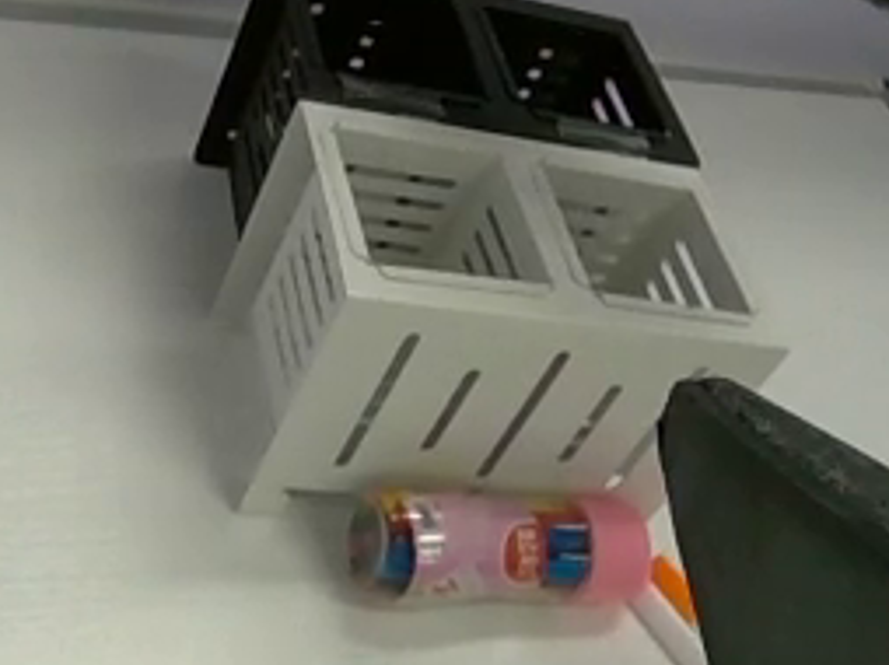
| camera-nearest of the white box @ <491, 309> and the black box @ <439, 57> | white box |
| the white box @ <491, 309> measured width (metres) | 0.141 |
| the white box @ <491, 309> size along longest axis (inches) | 8.8 |
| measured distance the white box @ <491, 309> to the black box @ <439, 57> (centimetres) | 18.9 |
